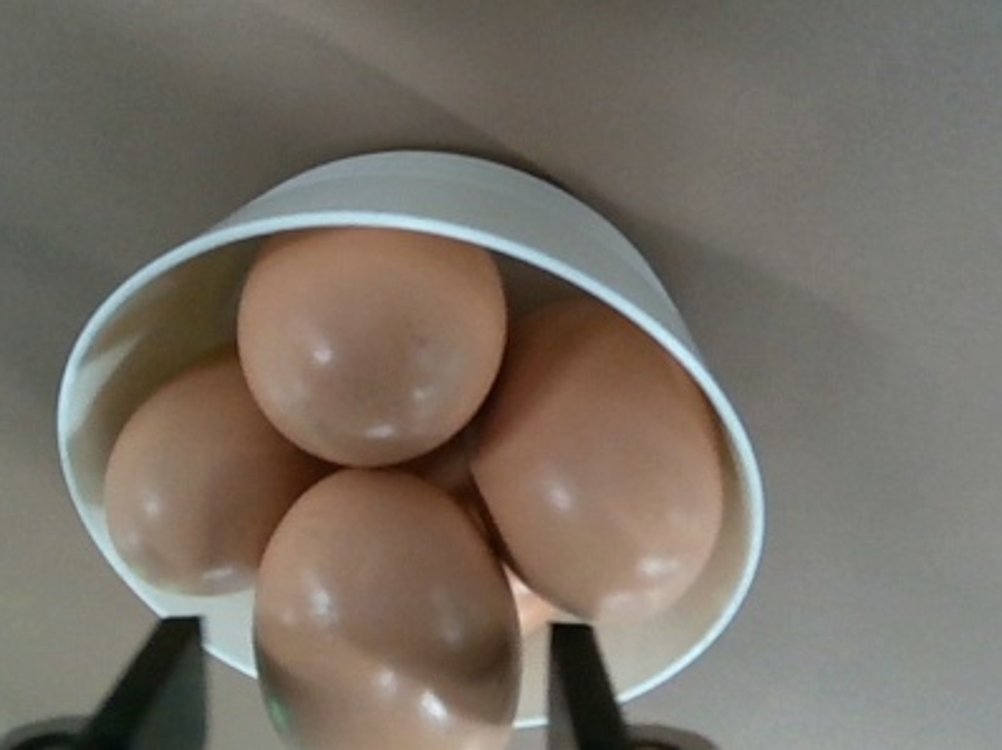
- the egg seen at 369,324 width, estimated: 1.5 inches
